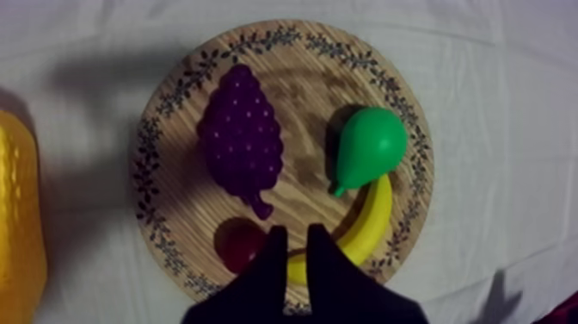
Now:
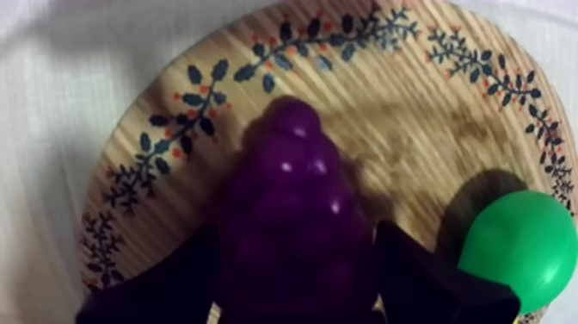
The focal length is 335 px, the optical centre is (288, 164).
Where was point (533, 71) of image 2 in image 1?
[370, 51]
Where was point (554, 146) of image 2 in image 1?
[394, 91]
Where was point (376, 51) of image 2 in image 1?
[281, 45]
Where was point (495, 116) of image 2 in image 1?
[348, 74]
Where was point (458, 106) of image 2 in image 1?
[325, 69]
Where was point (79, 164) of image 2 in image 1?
[141, 96]
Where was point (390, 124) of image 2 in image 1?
[290, 78]
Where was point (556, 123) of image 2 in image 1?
[393, 78]
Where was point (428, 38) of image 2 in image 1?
[306, 39]
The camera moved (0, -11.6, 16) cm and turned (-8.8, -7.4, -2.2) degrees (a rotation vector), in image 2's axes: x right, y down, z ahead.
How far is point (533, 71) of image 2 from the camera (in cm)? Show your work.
In image 1: (370, 51)
Lens distortion: too large to triangulate
Estimated depth ≈ 14.2 cm
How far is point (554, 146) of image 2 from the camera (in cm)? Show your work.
In image 1: (394, 91)
Lens distortion: too large to triangulate
Estimated depth ≈ 15.7 cm
